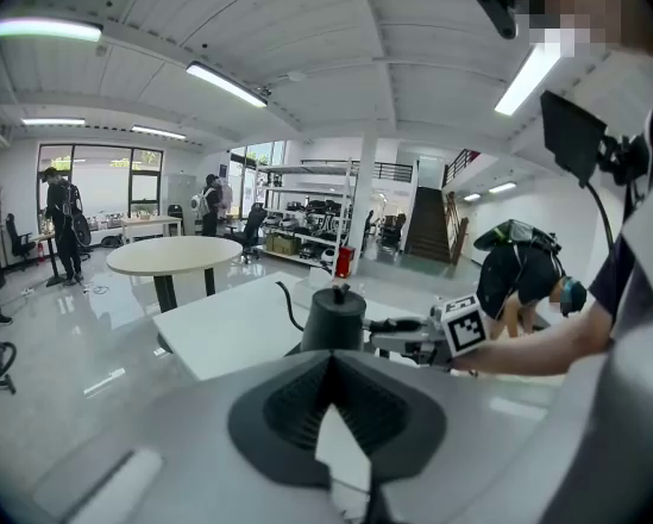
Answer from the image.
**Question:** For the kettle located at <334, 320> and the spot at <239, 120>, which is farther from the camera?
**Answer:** The spot at <239, 120>.

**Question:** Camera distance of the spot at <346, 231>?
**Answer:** 3.23 m.

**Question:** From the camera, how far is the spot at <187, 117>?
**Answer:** 2.34 m.

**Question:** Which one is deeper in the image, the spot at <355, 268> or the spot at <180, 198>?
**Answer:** The spot at <180, 198>.

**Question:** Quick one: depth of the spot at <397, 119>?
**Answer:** 2.43 m.

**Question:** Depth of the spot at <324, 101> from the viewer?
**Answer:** 2.28 m.

